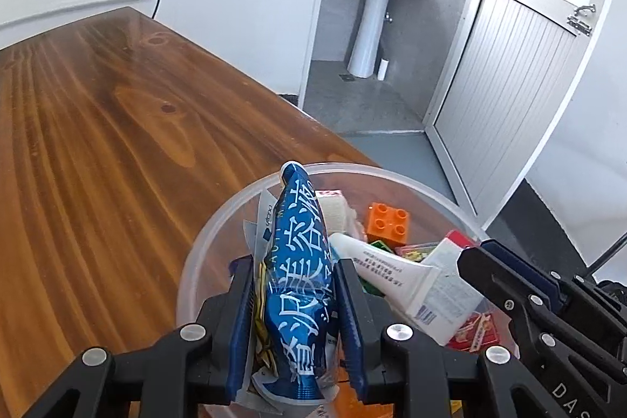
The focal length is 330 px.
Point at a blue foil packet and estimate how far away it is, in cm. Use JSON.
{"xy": [295, 307], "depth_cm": 9.1}
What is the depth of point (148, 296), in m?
0.195
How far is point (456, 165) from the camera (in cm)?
143.1
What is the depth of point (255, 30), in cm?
116.8
